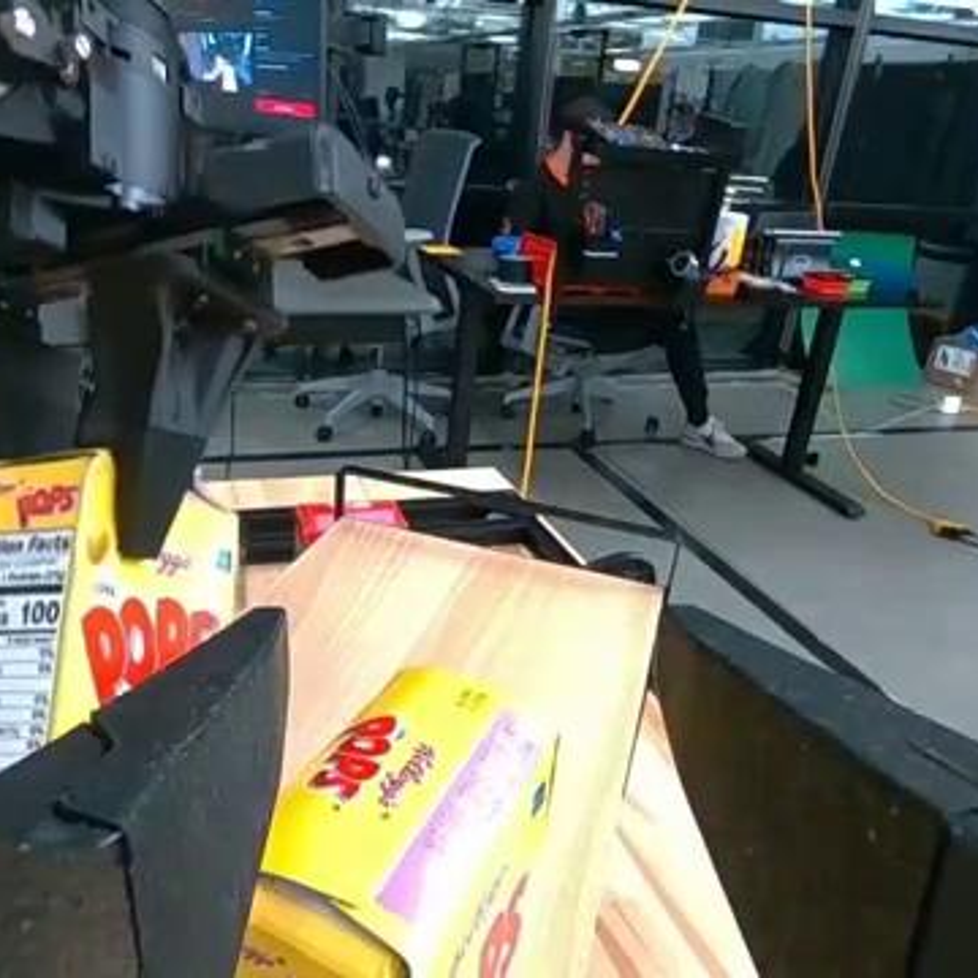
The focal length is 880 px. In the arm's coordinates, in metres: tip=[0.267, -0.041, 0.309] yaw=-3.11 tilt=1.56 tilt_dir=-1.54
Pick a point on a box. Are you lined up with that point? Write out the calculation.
Box: pixel (411, 816)
Where the gripper would land, going straight down: (445, 958)
Gap right in the image ≈ -0.004 m
Gap up in the image ≈ 0.024 m
Image right, in the arm's axes = (cos(yaw), sin(yaw)) = (cos(-3.11), sin(-3.11)) = (-1.000, -0.032)
Image up, in the arm's axes = (-sin(yaw), cos(yaw)) = (0.032, -1.000)
Move = gap right × image right + gap up × image up = -0.004 × (-1.000, -0.032) + 0.024 × (0.032, -1.000) = (0.005, -0.024) m
Goal = tip + move = (0.267, -0.041) + (0.005, -0.024) = (0.272, -0.065) m
Length of the move = √(0.005² + (-0.024)²) = 0.025 m
Lined up (within 0.02 m)? 0.025 ≥ 0.02, so no
